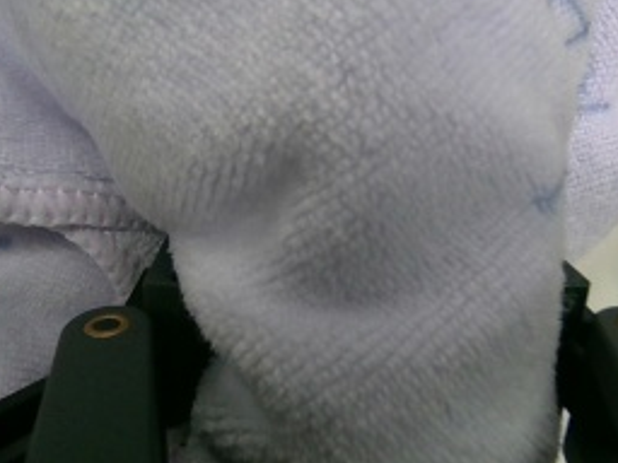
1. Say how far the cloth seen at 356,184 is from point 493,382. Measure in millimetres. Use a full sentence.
Between the cloth seen at 356,184 and point 493,382, the distance is 31 mm.
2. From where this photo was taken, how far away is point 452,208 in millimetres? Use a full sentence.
From the lens, point 452,208 is about 64 mm away.
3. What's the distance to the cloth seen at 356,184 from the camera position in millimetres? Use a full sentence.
Along the camera's viewing axis, the cloth seen at 356,184 is 62 mm out.
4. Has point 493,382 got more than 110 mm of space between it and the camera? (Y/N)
N.
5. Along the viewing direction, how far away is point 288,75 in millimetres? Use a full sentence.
The distance between the camera and point 288,75 comes out to 61 mm.
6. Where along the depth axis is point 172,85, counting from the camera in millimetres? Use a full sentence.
Along the camera's viewing axis, point 172,85 is 65 mm out.
